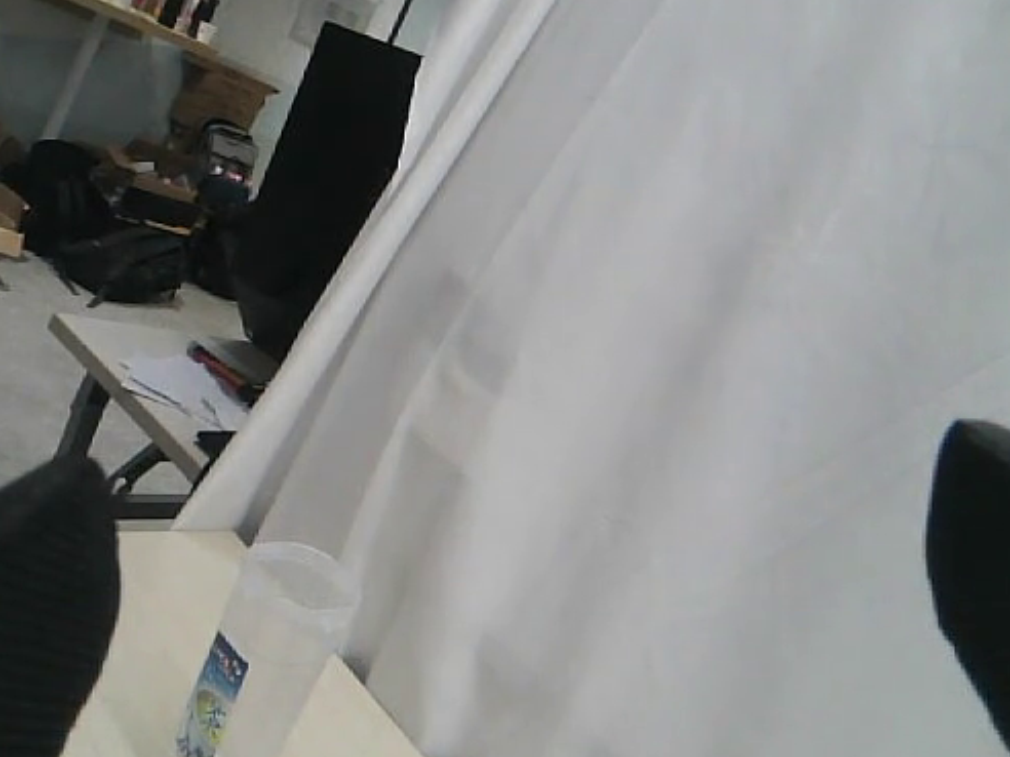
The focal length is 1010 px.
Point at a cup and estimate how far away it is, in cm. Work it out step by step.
Position in the image: (292, 604)
Endpoints: (205, 662), (306, 703)
Size in pixels = sqrt((306 - 205)^2 + (703 - 662)^2) = 109 px
Physical size ≈ 7.3 cm
Depth = focal length * physical size / size in pixels = 1010 * 7.3 / 109 = 67.6 cm
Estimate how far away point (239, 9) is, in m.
5.210
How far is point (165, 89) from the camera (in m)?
5.231
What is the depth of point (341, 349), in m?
1.004
